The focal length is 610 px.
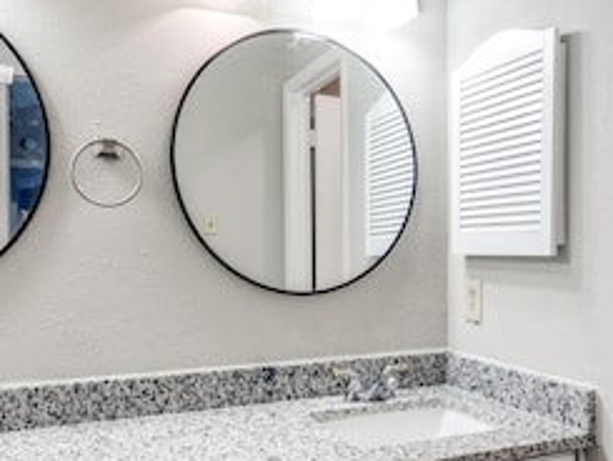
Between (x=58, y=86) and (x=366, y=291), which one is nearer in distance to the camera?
(x=58, y=86)

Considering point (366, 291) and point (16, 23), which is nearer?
point (16, 23)

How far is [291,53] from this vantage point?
5.69ft

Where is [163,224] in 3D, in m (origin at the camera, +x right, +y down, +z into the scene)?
(-0.37, -0.01, 1.60)

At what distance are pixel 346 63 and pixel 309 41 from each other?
0.13 meters

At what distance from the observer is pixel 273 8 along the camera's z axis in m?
1.72

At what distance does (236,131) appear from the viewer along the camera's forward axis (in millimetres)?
1670

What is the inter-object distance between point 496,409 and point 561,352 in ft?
0.81

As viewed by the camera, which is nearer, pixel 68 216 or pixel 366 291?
pixel 68 216

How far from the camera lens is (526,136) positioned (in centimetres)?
154

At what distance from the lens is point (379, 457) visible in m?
1.24

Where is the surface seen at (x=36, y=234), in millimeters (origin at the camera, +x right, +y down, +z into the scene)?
(-641, 12, 1479)

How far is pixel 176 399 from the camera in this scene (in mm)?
1566

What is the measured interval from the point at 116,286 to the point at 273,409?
0.52 m

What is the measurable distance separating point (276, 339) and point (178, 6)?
923 mm

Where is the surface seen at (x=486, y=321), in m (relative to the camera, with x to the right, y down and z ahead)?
(0.52, 0.27, 1.76)

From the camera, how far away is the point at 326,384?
1.73m

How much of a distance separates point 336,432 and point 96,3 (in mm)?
1221

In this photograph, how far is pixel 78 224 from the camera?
4.97ft

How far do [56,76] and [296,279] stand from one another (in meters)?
0.80

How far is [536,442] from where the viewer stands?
1345mm
